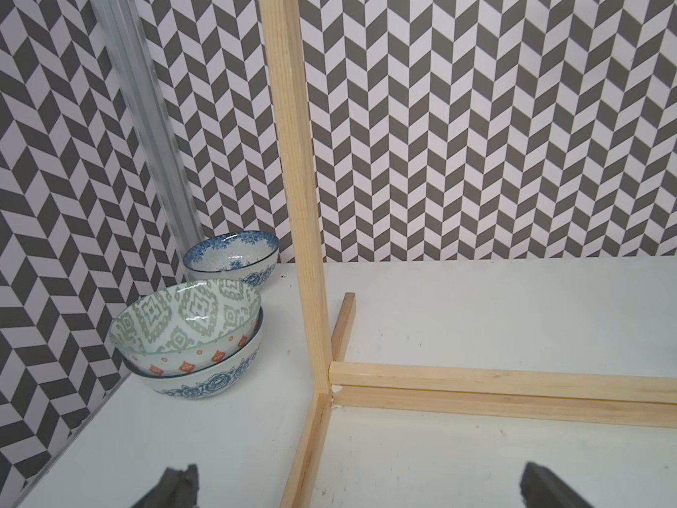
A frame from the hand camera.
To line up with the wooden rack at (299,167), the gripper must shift left.
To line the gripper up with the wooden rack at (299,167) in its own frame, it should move 1.0 in to the left and 2.1 in up.
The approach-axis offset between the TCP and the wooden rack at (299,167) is 5.9 in.
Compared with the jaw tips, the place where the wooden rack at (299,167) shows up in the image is higher.
